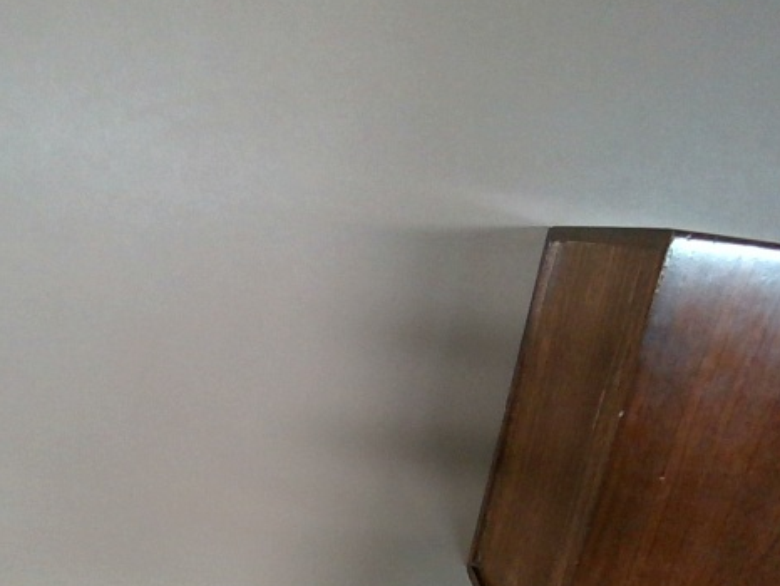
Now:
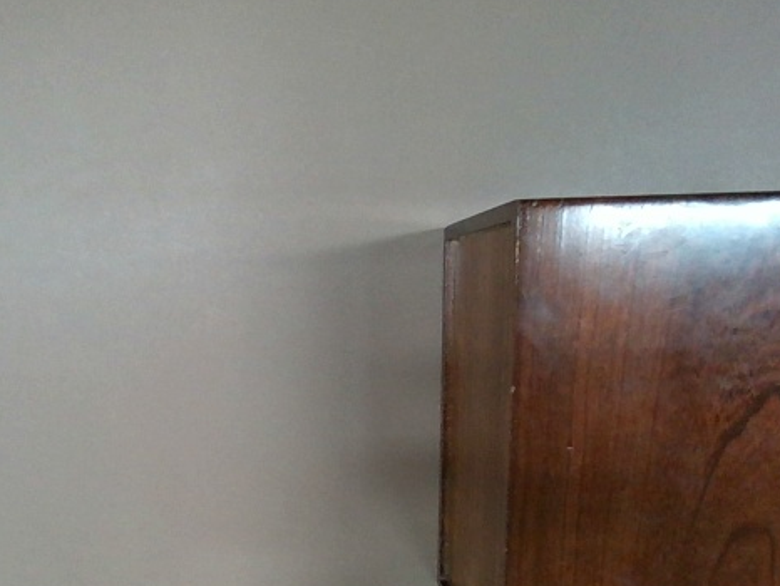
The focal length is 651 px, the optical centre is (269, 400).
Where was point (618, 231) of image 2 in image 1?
[763, 278]
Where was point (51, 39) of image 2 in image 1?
out of view
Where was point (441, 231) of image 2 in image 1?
[545, 230]
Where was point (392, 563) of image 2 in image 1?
[427, 542]
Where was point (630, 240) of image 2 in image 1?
[772, 288]
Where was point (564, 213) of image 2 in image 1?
[716, 251]
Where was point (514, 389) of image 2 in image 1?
[622, 413]
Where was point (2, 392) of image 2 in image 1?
[72, 316]
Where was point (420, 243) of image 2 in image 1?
[521, 238]
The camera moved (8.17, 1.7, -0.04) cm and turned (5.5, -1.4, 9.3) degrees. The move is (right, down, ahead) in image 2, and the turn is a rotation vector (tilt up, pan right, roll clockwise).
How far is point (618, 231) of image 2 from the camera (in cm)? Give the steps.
Same point in image 1: (763, 278)
Lens distortion: small
Without the rotation = (763, 278) rotated by (-5.5, 1.4, -9.3) degrees = (757, 261)
Shift in x = 757 − 618 = 139 px
Pixels from centre = 757 − 269 = 488 px
Depth = (focal length × move right − pixels from centre × move ahead) ÷ shift = (651 × 8.17 − 488 × (-0.04)) ÷ 139 = (5318.67 − (-19.52)) ÷ 139 = 5338.19 ÷ 139 = 38.4 cm
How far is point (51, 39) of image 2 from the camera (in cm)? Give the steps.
Same point in image 1: out of view, so can't triangulate
Depth ≈ 57.7 cm
